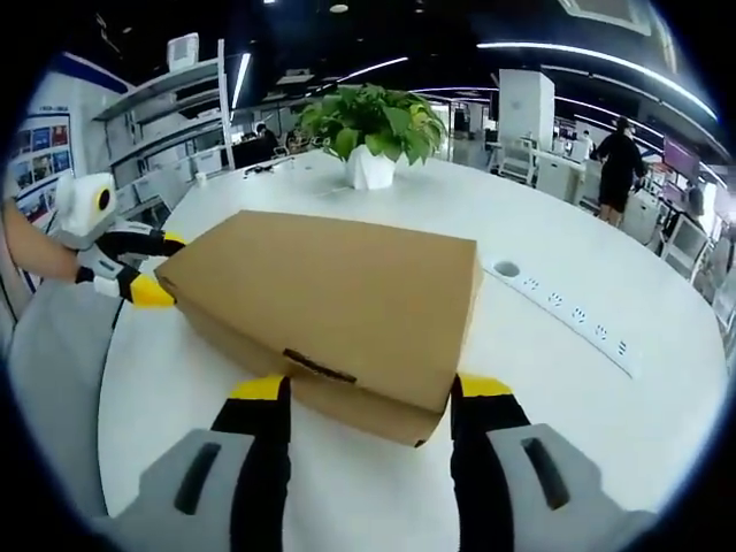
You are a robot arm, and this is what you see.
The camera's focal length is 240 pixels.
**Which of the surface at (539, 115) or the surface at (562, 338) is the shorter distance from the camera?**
the surface at (562, 338)

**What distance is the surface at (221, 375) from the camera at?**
~19.2 cm

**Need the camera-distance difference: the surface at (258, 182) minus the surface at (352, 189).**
~23.2 cm

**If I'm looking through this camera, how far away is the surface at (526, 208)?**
~51.7 cm

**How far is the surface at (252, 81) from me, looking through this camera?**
~419.6 cm

